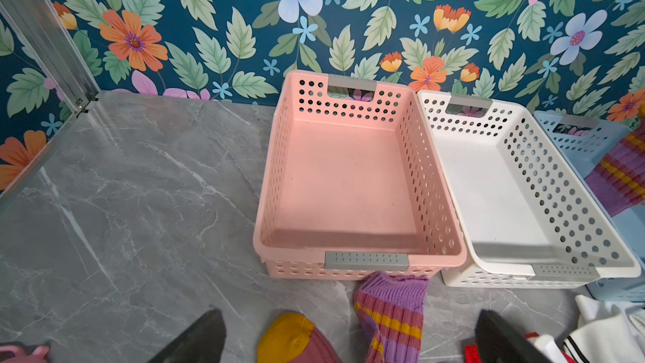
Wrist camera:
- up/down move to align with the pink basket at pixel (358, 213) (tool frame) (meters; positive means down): 0.12
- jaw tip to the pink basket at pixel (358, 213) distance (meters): 0.27
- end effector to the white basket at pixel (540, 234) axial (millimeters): 258
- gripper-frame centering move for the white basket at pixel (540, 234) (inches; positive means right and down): 11, 7
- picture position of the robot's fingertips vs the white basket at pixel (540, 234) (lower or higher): lower
